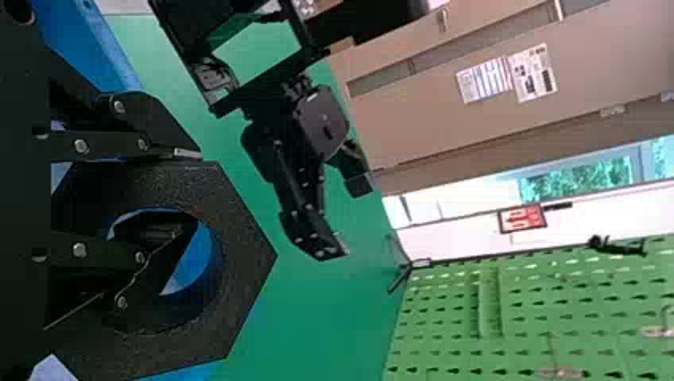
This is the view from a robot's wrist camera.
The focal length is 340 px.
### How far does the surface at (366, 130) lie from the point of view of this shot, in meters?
Around 2.473 meters.

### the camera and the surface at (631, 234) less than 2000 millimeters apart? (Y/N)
Y.

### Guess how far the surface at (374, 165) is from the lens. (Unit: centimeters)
Around 253.0 centimeters.

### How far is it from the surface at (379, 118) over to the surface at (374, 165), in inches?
Around 13.7 inches.

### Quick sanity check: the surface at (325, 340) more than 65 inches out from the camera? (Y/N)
N.

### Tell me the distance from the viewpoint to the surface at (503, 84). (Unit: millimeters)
Around 2072 millimeters.

